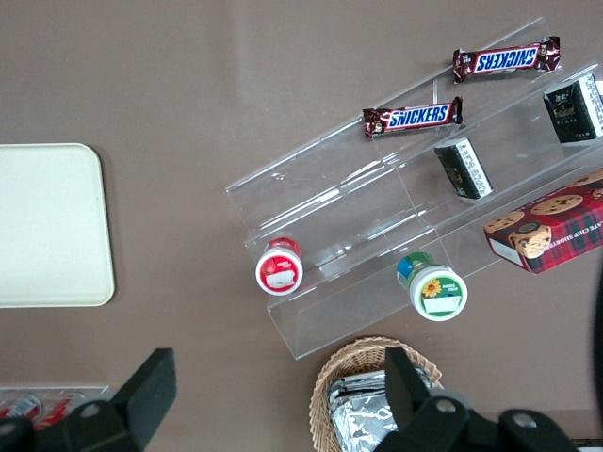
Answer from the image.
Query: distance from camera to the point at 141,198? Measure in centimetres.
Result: 58.0 centimetres.
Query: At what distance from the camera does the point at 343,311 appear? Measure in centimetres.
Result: 51.5 centimetres.
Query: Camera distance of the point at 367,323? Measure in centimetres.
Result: 51.3 centimetres.
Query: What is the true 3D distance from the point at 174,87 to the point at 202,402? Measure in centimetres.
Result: 51.3 centimetres.
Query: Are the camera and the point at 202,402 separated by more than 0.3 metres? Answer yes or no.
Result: Yes.
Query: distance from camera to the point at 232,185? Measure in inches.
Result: 22.5 inches.
